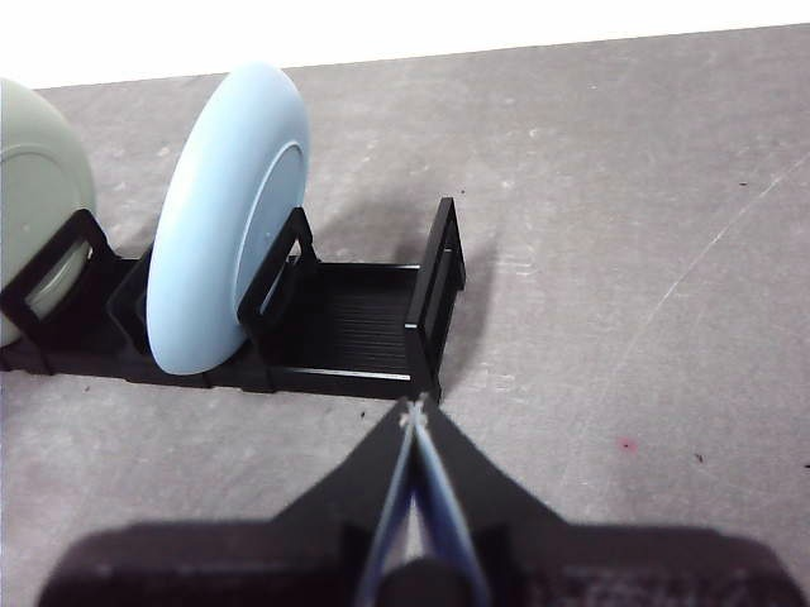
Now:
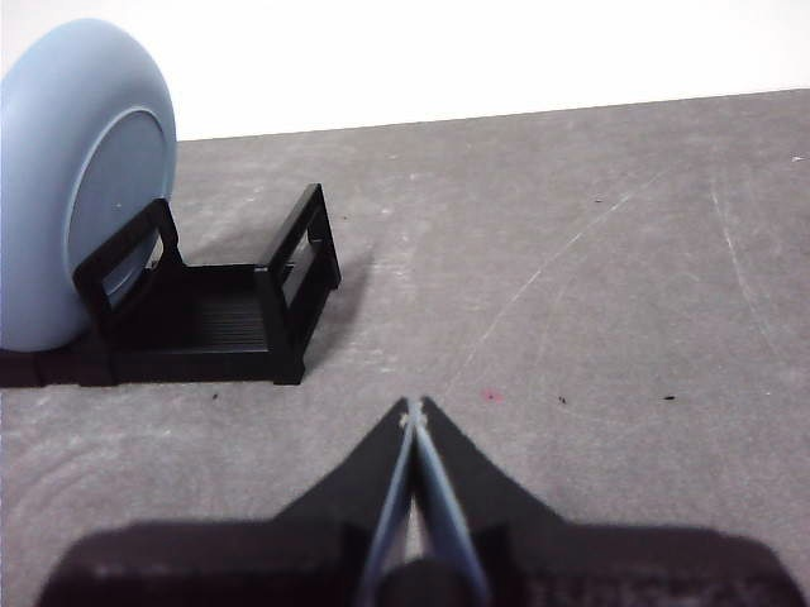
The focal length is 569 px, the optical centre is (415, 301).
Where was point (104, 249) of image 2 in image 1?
[259, 281]
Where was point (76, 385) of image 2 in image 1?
[239, 389]
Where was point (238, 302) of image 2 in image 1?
[371, 304]
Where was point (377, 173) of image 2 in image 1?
[494, 127]
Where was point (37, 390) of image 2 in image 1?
[206, 391]
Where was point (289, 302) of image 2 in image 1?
[429, 333]
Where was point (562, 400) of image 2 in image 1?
[699, 457]
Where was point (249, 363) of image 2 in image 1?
[392, 387]
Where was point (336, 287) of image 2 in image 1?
[461, 288]
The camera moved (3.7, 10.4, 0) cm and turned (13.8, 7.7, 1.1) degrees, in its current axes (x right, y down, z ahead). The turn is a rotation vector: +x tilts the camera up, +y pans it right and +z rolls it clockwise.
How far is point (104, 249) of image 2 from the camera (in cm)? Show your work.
Same point in image 1: (259, 281)
Lens distortion: small
Without the rotation = (259, 281) rotated by (-13.8, -7.7, -1.1) degrees = (169, 426)
Disparity in y = 426 − 249 = 177 px
Pixels from centre = 426 − 301 = 125 px
Depth = (focal length × move down − pixels from centre × move ahead) ÷ disparity = (569 × 10.4 − 125 × 0) ÷ 177 = (5917.6 − 0) ÷ 177 = 5917.6 ÷ 177 = 33.4 cm
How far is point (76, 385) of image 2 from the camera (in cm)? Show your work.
Same point in image 1: (239, 389)
Lens distortion: small
Without the rotation = (239, 389) rotated by (-13.8, -7.7, -1.1) degrees = (137, 552)
Disparity in y = 552 − 385 = 167 px
Pixels from centre = 552 − 301 = 251 px
Depth = (focal length × move down − pixels from centre × move ahead) ÷ disparity = (569 × 10.4 − 251 × 0) ÷ 167 = (5917.6 − 0) ÷ 167 = 5917.6 ÷ 167 = 35.4 cm
